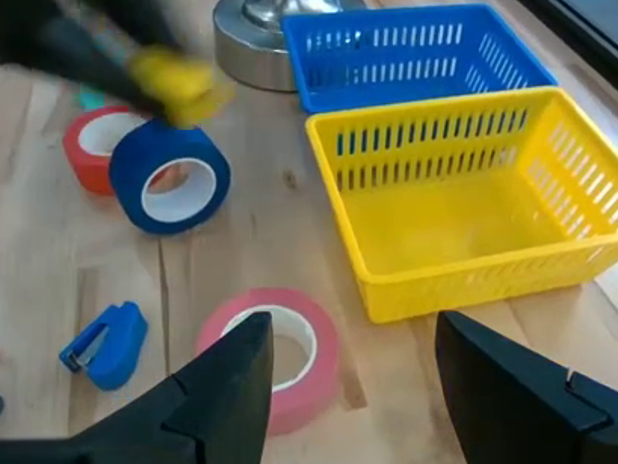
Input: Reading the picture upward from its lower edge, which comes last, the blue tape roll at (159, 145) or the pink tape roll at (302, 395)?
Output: the blue tape roll
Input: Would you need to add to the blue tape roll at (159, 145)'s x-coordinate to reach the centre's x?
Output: yes
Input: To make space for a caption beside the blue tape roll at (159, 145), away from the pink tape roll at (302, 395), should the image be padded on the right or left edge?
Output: left
